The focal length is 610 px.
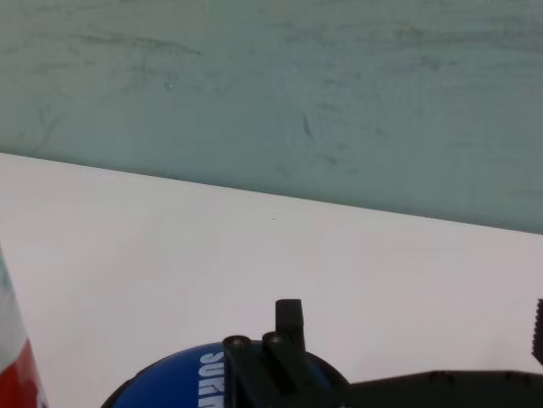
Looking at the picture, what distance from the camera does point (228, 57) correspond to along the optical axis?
0.395 metres

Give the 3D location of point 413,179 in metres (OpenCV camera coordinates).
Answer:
(0.082, -0.014, 0.357)

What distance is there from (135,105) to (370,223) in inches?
8.09

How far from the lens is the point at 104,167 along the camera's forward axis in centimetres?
50.6

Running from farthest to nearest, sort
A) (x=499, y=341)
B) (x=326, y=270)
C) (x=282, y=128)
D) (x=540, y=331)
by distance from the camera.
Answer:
(x=282, y=128)
(x=326, y=270)
(x=499, y=341)
(x=540, y=331)

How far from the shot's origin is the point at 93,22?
0.448 metres

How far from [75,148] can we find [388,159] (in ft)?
0.918

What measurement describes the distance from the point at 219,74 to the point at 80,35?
0.127 metres

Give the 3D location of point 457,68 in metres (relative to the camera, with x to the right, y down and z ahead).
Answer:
(0.095, -0.069, 0.319)

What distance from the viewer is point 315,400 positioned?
4.32 inches

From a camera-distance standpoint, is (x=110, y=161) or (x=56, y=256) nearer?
(x=56, y=256)

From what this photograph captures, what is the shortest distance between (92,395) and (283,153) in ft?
0.687

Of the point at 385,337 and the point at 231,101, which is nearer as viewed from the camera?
the point at 385,337

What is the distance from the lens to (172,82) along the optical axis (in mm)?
429

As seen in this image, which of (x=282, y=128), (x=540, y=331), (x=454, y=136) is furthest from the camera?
(x=282, y=128)

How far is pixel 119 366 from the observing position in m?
0.253

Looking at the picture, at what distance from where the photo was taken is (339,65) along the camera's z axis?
0.355 metres

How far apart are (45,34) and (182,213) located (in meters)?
0.198

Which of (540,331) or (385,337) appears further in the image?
(385,337)

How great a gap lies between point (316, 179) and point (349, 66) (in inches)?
3.01

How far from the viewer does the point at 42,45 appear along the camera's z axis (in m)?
0.488

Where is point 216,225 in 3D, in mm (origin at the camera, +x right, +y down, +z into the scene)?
(-34, 13, 375)

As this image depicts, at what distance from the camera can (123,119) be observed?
1.542ft
